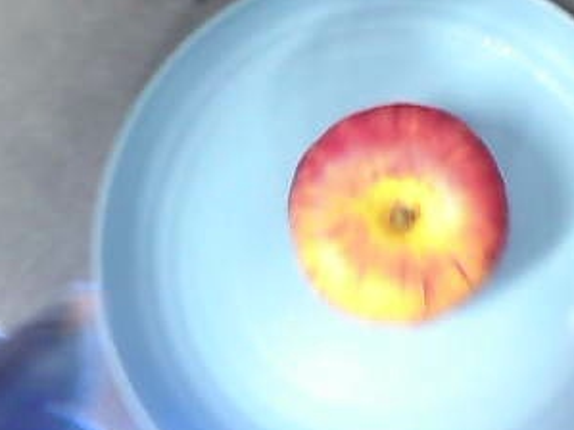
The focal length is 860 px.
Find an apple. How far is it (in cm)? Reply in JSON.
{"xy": [398, 200], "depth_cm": 24.6}
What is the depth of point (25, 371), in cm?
9.5
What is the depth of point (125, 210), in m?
0.311
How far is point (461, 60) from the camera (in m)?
0.318
